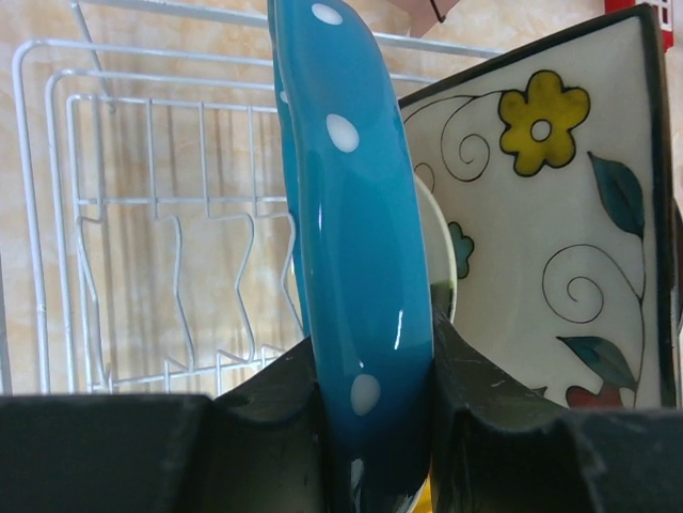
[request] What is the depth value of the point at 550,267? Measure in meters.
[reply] Approximately 0.211 meters.
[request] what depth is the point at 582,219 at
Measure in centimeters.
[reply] 19.5 centimeters from the camera.
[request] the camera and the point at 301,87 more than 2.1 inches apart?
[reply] yes
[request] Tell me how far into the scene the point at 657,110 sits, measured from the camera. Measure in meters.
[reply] I'd say 0.161 meters.
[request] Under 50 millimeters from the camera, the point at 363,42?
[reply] no
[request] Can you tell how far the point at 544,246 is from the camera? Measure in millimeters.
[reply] It's 214 millimeters away.
